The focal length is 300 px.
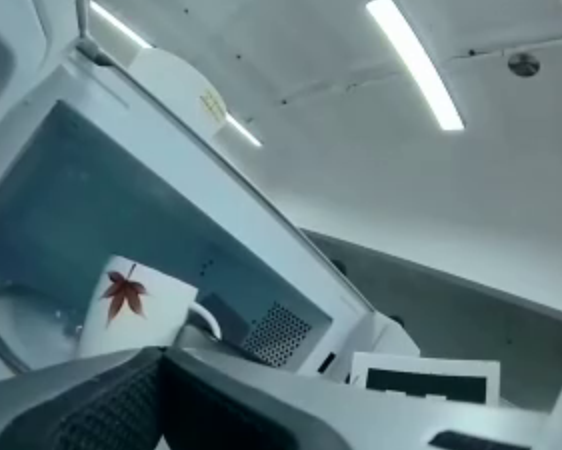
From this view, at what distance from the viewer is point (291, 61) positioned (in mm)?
3886

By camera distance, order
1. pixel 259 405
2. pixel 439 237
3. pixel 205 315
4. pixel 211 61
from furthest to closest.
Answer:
pixel 211 61, pixel 439 237, pixel 205 315, pixel 259 405

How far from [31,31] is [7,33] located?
0.041 feet

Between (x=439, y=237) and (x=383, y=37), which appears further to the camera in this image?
(x=439, y=237)

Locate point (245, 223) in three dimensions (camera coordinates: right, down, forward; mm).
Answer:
(-23, -1, 198)

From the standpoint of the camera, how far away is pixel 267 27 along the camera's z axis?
11.405 ft

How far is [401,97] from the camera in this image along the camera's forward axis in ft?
11.487

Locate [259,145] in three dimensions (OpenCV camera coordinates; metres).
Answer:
(-0.360, -1.469, 5.555)

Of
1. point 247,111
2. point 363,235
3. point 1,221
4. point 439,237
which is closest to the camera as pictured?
point 1,221

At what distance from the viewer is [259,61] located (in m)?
4.171

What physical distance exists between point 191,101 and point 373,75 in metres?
3.838

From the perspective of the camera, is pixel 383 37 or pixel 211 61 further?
pixel 211 61

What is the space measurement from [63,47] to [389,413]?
0.161 meters

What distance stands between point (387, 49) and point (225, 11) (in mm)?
2094

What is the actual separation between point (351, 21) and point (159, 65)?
3.471 m

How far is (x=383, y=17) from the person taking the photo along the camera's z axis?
1799 millimetres

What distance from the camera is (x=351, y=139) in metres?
4.725

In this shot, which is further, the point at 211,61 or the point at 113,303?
the point at 211,61

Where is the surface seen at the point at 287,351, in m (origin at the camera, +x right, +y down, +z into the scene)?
(0.010, 0.121, 0.295)

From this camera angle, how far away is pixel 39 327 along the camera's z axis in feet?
0.691

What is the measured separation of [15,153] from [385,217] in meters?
4.084

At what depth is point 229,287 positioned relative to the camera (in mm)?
394

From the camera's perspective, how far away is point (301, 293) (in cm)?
24.9
